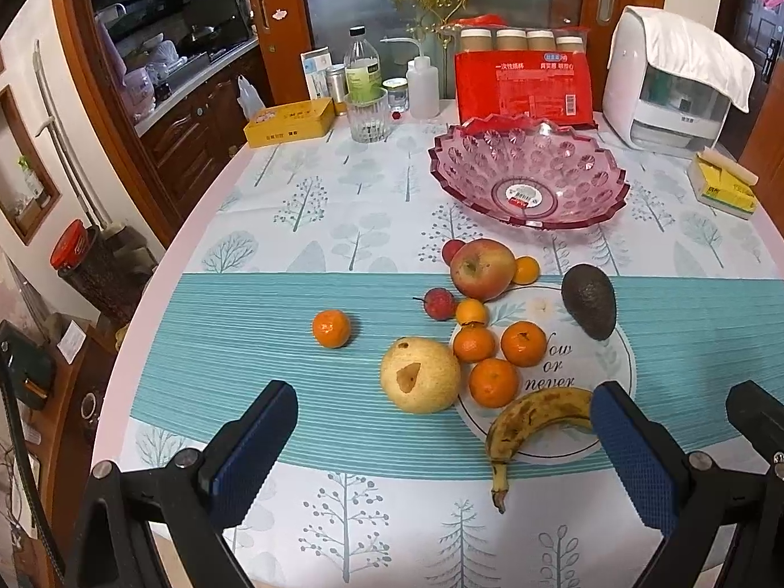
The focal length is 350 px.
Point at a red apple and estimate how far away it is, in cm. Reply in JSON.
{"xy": [481, 268], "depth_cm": 34.4}
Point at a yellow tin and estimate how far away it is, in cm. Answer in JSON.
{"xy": [290, 123], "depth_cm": 60.3}
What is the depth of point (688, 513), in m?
0.048
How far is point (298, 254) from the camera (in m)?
0.439
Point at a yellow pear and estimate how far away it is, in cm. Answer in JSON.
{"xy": [420, 374], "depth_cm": 28.1}
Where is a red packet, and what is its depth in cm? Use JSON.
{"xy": [523, 90], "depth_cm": 54.8}
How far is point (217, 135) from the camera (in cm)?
138.2
